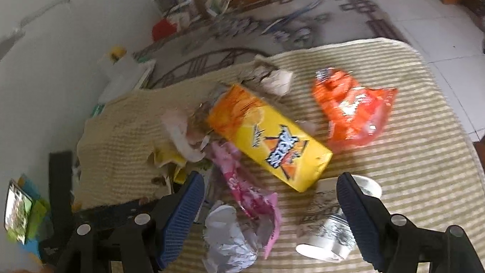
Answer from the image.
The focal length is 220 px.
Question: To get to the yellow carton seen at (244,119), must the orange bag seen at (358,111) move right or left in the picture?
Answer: left

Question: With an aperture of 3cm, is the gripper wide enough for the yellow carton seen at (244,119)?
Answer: no

